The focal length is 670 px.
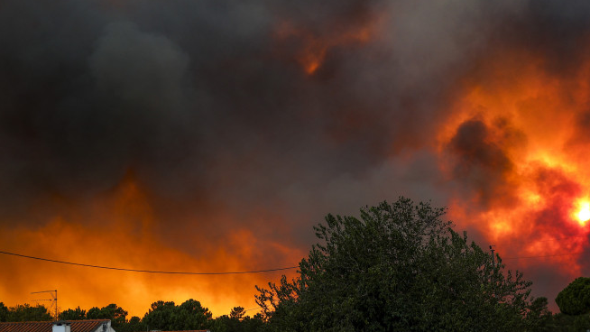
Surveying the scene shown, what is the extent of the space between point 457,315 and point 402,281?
3479 mm

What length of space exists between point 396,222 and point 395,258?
191cm

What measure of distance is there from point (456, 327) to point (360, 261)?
5.94m

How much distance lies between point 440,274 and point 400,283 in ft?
6.98

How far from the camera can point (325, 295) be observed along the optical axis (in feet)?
112

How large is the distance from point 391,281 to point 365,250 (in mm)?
2750

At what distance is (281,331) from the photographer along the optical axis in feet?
115

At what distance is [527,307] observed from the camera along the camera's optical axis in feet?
116

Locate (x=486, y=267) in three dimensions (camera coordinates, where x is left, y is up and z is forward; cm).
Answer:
(-1033, -549, 3564)

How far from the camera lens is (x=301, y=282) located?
121 feet

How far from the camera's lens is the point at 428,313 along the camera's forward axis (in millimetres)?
31981

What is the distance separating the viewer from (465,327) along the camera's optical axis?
32.1m

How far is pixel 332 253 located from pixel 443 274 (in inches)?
234

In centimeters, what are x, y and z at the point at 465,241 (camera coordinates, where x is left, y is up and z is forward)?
(-916, -409, 3573)

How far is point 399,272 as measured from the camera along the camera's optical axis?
3392 centimetres

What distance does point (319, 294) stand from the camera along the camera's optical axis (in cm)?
3459

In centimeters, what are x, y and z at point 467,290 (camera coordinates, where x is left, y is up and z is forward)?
(-884, -637, 3387)

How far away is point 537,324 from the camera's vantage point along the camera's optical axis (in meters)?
34.7
